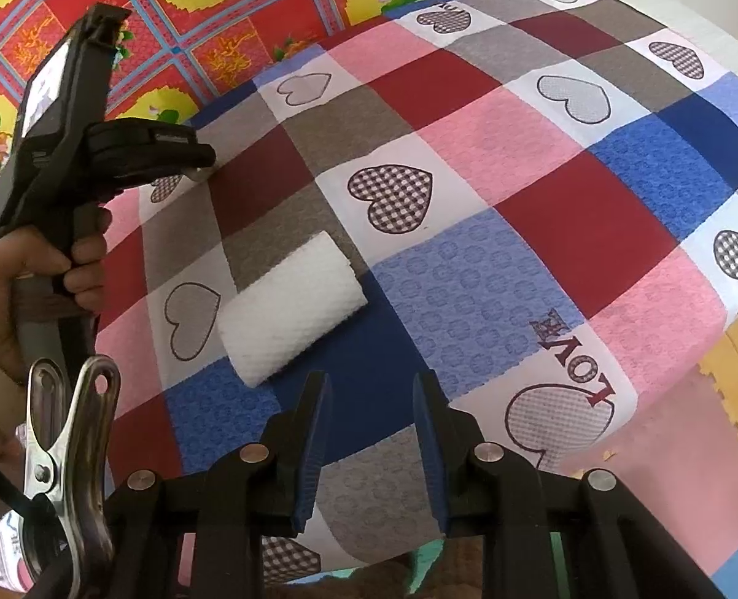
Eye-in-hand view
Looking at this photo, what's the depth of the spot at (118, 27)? About 13.9cm.
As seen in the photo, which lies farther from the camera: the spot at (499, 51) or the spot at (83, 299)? Probably the spot at (499, 51).
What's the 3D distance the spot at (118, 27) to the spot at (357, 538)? Close to 29.7cm.
